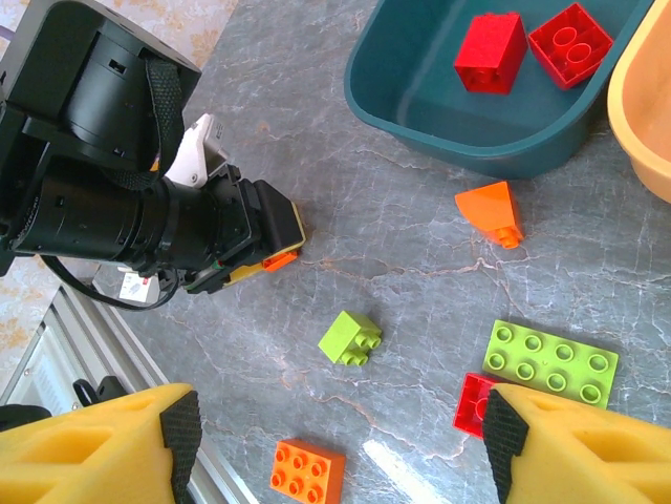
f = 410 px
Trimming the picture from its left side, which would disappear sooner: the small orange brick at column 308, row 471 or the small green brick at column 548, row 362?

the small orange brick

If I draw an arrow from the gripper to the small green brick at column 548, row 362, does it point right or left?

right

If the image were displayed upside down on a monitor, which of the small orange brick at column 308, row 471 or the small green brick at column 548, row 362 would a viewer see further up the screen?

the small orange brick

